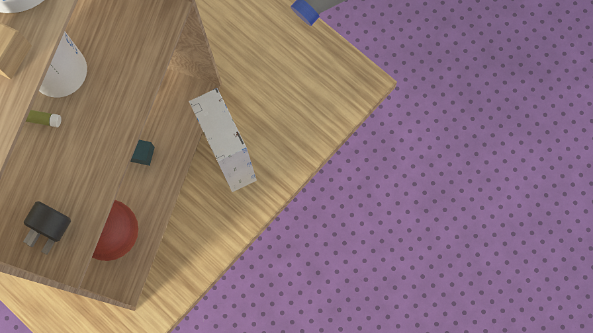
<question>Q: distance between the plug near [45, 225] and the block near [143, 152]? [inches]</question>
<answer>about 13.1 in</answer>
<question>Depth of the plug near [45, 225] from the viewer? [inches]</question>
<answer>about 32.8 in</answer>
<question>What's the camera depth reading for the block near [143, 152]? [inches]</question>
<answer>about 45.4 in</answer>
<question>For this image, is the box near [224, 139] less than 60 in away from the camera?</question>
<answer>yes</answer>
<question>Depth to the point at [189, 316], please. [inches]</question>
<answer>about 77.0 in</answer>
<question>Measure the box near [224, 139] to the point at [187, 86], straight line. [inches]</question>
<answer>about 9.1 in</answer>
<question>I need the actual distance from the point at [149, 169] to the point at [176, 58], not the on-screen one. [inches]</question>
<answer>about 6.4 in</answer>
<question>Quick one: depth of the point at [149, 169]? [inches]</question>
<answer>about 46.4 in</answer>
